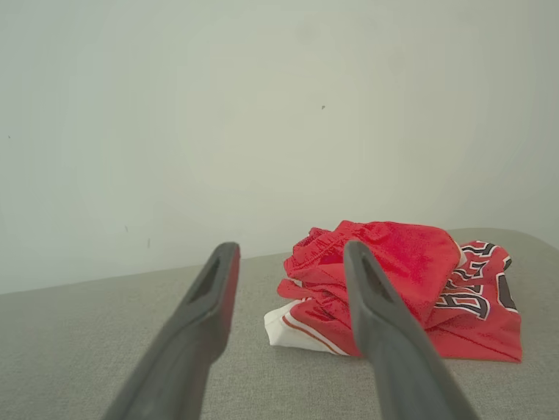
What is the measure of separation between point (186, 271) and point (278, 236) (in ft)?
0.593

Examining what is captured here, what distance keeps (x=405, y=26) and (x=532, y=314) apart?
1.551 ft

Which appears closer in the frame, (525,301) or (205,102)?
(525,301)

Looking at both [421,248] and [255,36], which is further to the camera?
[255,36]

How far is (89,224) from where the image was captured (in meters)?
0.716

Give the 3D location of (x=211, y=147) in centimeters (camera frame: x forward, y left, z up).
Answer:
(66.2, 11.8, 10.9)

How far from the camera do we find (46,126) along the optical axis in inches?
26.51

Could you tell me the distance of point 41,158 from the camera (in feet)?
2.260

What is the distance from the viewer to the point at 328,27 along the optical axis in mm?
600

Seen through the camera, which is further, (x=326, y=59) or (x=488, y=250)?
(x=326, y=59)

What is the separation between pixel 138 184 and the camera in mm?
690

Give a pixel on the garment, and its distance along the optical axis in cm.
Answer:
[422, 296], 28.6 cm

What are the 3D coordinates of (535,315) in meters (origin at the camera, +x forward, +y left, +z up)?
(0.325, -0.249, -0.101)

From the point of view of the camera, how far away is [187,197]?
2.259 feet

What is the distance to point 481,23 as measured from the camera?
574mm

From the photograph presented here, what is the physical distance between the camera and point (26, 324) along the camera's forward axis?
55.1cm

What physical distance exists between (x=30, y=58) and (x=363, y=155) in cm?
58.6

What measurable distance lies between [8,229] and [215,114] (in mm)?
472
